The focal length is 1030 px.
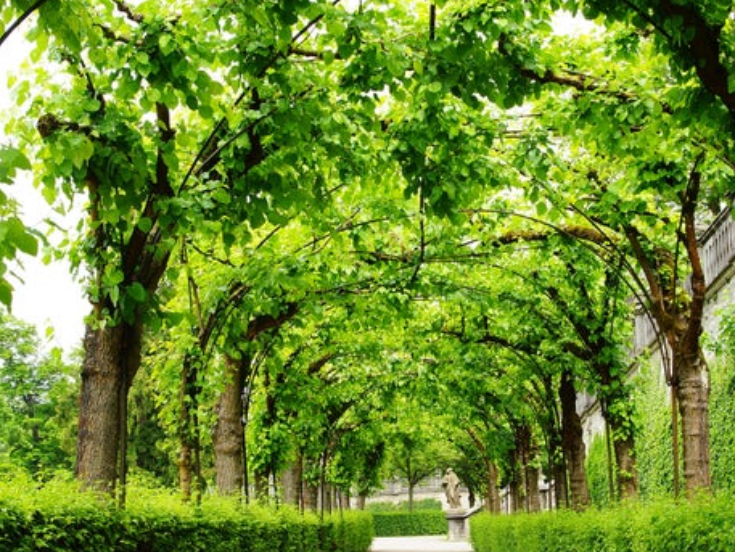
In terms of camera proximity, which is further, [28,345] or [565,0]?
[28,345]

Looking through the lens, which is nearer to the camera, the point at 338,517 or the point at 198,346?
the point at 198,346

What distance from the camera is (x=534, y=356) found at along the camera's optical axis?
17.0m

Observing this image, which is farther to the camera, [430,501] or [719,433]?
[430,501]

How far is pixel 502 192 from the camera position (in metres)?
13.7

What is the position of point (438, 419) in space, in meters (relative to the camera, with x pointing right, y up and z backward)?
(2.17, -4.39, -31.46)

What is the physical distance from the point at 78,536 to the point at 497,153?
5.64 m

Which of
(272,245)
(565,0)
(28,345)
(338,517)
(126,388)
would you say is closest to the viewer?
(565,0)

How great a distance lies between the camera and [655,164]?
9.08 m

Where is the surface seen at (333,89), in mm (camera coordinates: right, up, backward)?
(-268, 1487, -8291)

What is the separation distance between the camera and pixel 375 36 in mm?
7551

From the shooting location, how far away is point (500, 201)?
1252 centimetres

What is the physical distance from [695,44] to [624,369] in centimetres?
844

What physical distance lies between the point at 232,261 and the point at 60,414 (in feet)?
85.8

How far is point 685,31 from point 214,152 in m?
3.64

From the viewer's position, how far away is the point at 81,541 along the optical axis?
23.2 feet

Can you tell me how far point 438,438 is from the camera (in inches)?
1626

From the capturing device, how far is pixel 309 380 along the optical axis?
67.5ft

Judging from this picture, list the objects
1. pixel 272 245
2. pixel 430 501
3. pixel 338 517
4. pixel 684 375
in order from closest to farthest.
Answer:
1. pixel 684 375
2. pixel 272 245
3. pixel 338 517
4. pixel 430 501

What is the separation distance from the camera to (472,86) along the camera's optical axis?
7717 mm

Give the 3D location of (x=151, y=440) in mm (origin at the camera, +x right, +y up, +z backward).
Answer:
(-8043, -6133, -38605)

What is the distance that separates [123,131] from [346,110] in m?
1.93

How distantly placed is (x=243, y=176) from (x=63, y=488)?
103 inches
